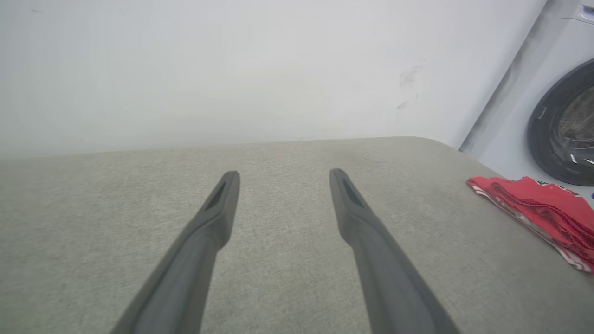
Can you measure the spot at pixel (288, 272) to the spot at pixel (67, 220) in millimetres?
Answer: Approximately 206 mm.
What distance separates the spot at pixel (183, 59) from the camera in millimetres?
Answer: Approximately 430 mm.
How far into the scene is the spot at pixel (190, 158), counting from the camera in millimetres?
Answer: Approximately 321 mm.
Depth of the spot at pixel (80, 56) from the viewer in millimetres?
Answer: Approximately 367 mm.
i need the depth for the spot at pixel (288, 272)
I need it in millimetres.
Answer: Approximately 191 mm.
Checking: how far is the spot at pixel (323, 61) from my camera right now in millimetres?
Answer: Approximately 549 mm.
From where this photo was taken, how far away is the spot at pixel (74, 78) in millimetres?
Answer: Approximately 380 mm.
